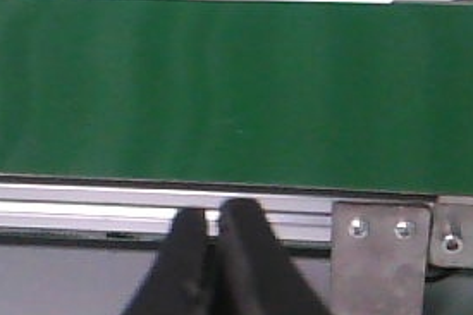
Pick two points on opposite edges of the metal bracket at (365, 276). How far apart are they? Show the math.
Physical size: about 3.3 cm
Edge pixels: (331, 275), (424, 279)
Apparent size = sqrt((424 - 331)^2 + (279 - 275)^2) = 93 px
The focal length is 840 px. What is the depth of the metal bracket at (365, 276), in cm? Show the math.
Distance from the camera = focal length * physical size / apparent size = 840 * 3.3 / 93 = 29.8 cm
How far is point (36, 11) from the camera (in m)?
0.420
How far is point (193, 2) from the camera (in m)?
0.425
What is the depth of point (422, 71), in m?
0.364
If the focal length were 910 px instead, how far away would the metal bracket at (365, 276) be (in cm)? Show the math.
Distance from the camera = focal length * physical size / apparent size = 910 * 3.3 / 93 = 32.3 cm
